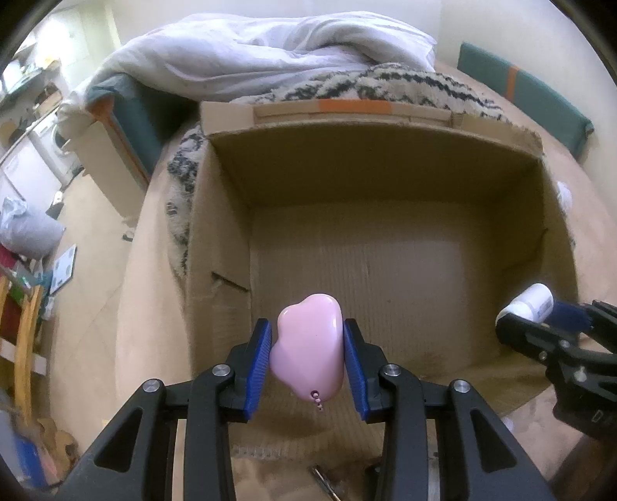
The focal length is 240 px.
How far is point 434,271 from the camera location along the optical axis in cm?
20.5

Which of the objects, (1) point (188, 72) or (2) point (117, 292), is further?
(2) point (117, 292)

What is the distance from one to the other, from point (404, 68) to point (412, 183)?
314 millimetres

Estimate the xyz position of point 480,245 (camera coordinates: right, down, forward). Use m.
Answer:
(0.187, -0.008, 0.211)

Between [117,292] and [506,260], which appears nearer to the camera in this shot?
[506,260]

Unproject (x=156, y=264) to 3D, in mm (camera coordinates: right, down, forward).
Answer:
(-185, 15, 250)

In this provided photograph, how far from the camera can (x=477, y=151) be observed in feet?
0.460

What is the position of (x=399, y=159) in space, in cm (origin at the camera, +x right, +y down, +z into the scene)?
(6.8, -6.9, 16.2)

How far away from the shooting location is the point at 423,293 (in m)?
0.199

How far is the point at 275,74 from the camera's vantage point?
37.8 cm

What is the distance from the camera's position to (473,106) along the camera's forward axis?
0.293m

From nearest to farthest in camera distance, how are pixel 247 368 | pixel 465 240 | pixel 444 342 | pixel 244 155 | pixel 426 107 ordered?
pixel 247 368 < pixel 244 155 < pixel 444 342 < pixel 465 240 < pixel 426 107

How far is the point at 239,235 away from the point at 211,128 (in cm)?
8.8

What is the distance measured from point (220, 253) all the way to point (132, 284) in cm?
19.9

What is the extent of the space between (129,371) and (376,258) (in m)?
0.285

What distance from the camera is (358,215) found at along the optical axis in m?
0.222

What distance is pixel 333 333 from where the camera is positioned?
10.7cm

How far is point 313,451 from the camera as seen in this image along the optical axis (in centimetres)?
9.0

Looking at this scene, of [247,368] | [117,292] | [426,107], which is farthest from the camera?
[117,292]

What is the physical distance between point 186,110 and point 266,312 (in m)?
0.562

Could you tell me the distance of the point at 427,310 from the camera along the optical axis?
0.194 m

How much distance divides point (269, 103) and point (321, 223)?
0.188 m

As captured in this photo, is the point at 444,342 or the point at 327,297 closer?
the point at 327,297
